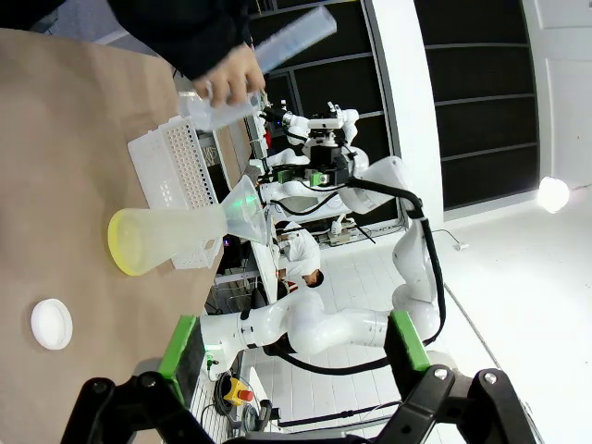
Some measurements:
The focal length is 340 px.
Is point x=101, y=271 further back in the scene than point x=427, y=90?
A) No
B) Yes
A) No

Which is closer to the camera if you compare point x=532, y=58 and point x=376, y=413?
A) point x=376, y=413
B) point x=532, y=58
A) point x=376, y=413

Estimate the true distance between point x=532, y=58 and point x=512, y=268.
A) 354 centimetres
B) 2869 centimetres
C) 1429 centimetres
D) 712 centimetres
A) 354 centimetres

